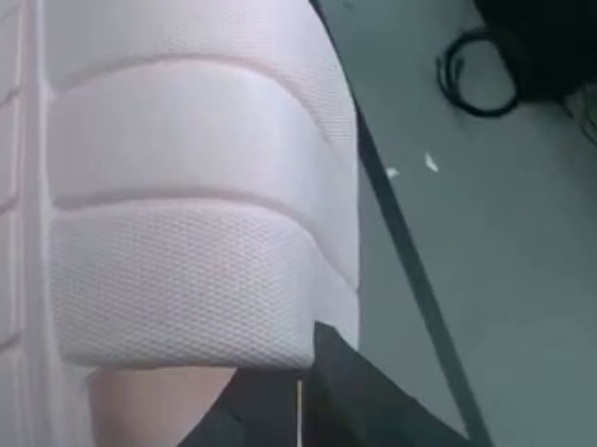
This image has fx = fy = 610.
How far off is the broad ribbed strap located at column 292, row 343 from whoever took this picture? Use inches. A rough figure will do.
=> about 4 in
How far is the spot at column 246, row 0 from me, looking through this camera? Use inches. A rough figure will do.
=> about 5 in
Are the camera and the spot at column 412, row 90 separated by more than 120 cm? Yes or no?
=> yes
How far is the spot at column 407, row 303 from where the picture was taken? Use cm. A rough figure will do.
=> about 171 cm
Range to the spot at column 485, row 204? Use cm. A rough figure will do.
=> about 204 cm
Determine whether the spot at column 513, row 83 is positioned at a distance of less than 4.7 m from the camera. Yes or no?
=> yes
